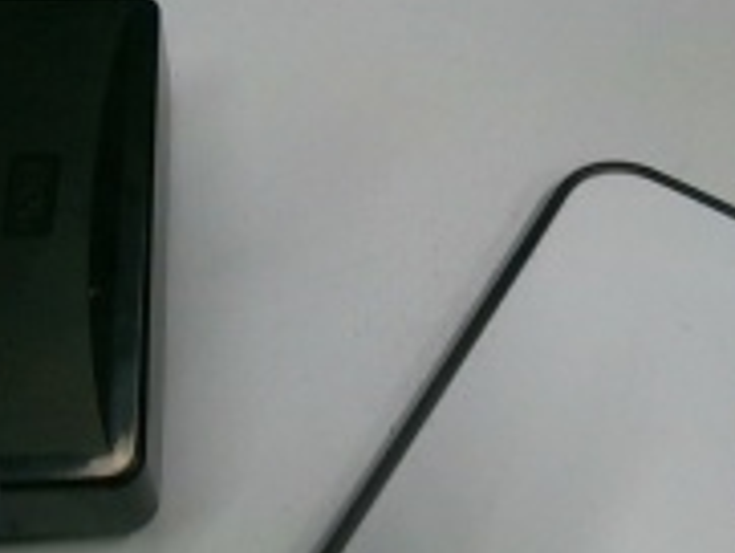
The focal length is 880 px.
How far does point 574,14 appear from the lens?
10.59 inches

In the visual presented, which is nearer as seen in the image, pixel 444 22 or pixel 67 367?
pixel 67 367

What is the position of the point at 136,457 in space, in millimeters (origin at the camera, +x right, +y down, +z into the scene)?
(-40, 31, 148)

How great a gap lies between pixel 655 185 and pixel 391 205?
2.63 inches

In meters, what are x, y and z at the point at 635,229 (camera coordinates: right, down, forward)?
(0.064, -0.011, 0.219)

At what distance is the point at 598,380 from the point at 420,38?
0.115 m

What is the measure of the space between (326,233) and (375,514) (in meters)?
0.071

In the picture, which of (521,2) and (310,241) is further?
(521,2)

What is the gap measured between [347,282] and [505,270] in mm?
37

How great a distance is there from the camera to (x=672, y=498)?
0.180 metres

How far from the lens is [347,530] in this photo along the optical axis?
16.9 cm

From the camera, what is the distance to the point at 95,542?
16.4cm

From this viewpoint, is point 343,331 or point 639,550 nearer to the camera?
point 639,550

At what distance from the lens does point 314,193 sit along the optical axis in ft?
0.720

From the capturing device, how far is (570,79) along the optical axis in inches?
9.95

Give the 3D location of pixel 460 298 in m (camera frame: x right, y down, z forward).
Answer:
(0.021, 0.005, 0.206)

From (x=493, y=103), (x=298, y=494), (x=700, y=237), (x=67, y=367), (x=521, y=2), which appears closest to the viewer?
(x=67, y=367)

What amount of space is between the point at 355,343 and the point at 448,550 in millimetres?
50

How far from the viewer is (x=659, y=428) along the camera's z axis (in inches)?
7.43

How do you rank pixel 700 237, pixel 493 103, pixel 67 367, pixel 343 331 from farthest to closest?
1. pixel 493 103
2. pixel 700 237
3. pixel 343 331
4. pixel 67 367

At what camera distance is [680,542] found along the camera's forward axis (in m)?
0.175

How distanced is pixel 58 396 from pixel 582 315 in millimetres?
115

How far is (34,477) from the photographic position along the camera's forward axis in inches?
5.65
